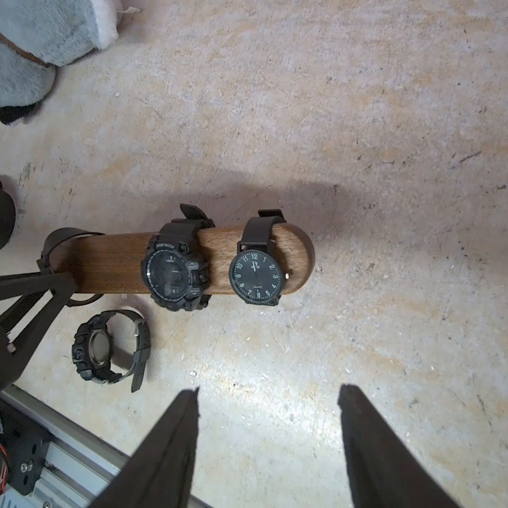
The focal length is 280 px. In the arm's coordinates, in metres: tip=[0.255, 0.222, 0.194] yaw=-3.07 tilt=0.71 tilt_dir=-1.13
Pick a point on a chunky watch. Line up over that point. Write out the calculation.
Chunky watch: pixel (92, 350)
Spot straight below the gripper: (325, 345)
Error right in the image ≈ -0.238 m
Error up in the image ≈ -0.010 m
Image right, in the arm's axes = (cos(yaw), sin(yaw)) = (cos(-3.07), sin(-3.07)) = (-0.997, -0.072)
Image up, in the arm's axes = (-sin(yaw), cos(yaw)) = (0.072, -0.997)
Move = error right * image right + error up * image up = -0.238 * (-0.997, -0.072) + (-0.010) * (0.072, -0.997) = (0.237, 0.027) m
Target = tip + move = (0.255, 0.222) + (0.237, 0.027) = (0.492, 0.249) m
Distance to move = sqrt(0.237^2 + 0.027^2) = 0.239 m
Lined up to begin with (within 0.02 m)? 0.239 >= 0.02, so no
